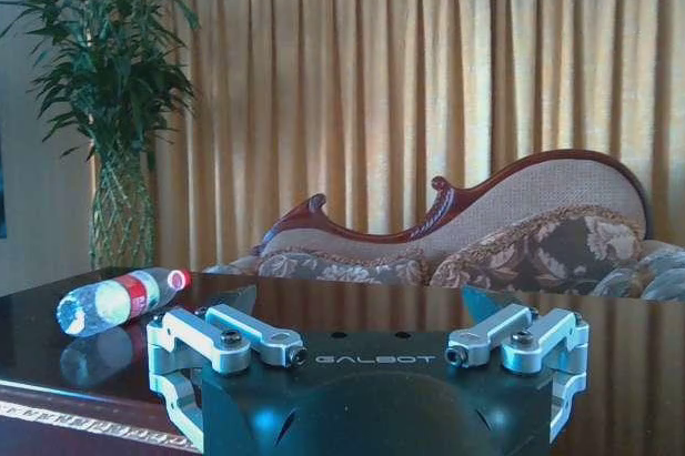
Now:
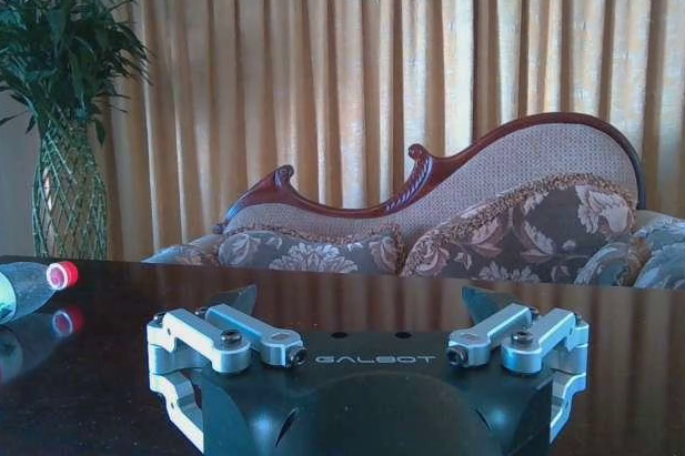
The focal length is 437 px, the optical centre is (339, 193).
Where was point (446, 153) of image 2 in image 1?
[466, 185]
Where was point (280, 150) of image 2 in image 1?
[310, 179]
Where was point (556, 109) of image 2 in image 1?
[569, 145]
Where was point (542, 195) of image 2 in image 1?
[554, 225]
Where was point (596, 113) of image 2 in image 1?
[607, 149]
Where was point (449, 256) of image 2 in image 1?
[469, 279]
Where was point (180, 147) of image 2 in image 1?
[218, 175]
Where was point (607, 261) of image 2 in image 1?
[613, 284]
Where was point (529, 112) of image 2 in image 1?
[543, 148]
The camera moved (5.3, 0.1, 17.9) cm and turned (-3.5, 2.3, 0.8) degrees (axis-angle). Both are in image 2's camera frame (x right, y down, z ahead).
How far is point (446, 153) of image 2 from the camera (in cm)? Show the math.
In image 1: (466, 185)
Lens distortion: small
Without the rotation = (466, 185) rotated by (3.5, -2.3, -0.8) degrees = (447, 157)
Shift in y = 157 - 153 = 4 px, too small to triangulate
Depth ≈ 221.4 cm
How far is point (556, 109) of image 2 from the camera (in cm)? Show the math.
In image 1: (569, 145)
Lens distortion: small
Without the rotation = (569, 145) rotated by (3.5, -2.3, -0.8) degrees = (548, 116)
Shift in x = 548 - 556 = -8 px, too small to triangulate
Depth ≈ 211.0 cm
